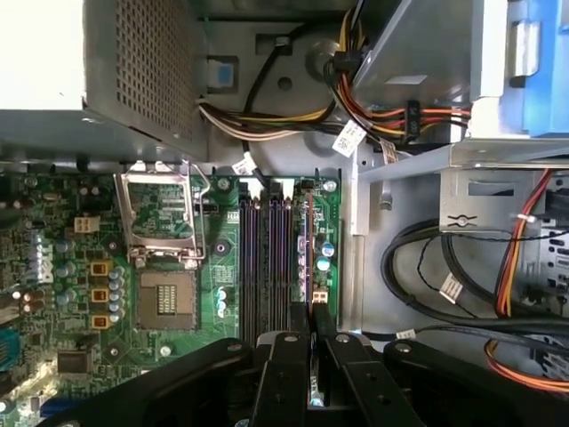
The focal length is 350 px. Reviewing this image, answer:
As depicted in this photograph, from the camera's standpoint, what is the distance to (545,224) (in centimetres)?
24.3

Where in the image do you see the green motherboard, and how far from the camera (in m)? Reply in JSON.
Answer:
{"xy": [134, 294], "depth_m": 0.243}

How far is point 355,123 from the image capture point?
19.9cm

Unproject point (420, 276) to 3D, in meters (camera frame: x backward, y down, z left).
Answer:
(-0.257, 0.043, -0.099)

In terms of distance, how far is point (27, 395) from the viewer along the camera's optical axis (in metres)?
0.25

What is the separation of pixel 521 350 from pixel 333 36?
265mm

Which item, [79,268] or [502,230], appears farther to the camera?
[79,268]

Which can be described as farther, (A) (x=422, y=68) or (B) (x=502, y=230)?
(B) (x=502, y=230)

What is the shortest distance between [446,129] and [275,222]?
135 mm

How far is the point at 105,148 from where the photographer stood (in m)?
0.17

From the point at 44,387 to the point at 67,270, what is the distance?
0.09 m

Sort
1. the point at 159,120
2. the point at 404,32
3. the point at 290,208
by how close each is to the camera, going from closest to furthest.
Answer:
the point at 404,32, the point at 159,120, the point at 290,208

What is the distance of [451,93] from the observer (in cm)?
20.1

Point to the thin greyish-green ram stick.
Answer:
(308, 258)

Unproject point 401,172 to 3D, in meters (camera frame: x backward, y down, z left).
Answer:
(-0.150, -0.019, -0.050)

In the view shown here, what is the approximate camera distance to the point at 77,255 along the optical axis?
0.793 feet

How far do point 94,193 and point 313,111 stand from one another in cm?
15.7

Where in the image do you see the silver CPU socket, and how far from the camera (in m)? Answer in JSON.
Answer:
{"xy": [164, 298], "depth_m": 0.243}

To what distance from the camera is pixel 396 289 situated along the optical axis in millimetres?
249

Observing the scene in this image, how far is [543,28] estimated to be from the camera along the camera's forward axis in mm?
87
